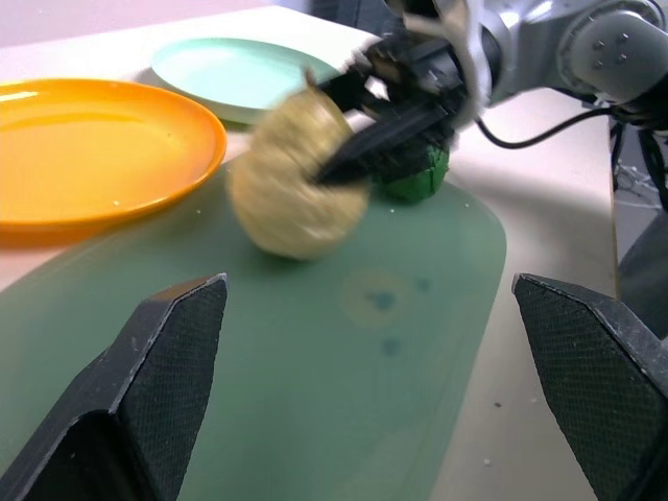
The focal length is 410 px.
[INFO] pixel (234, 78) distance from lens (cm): 44
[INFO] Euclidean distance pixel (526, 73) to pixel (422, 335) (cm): 17
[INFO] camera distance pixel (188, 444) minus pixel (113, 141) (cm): -23
